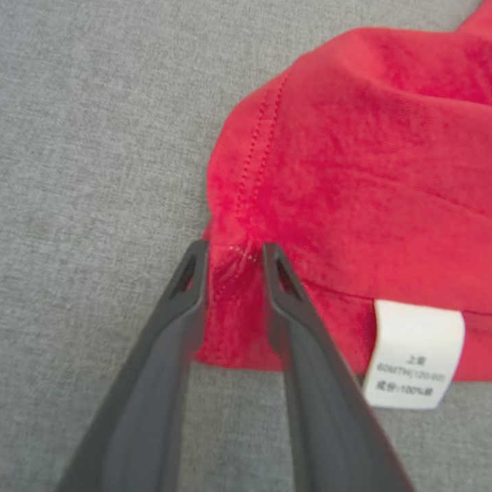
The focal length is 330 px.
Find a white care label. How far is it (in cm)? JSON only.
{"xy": [413, 355], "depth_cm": 8.9}
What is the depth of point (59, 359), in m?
0.091
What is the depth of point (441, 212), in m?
0.107
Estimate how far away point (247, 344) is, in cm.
9.8
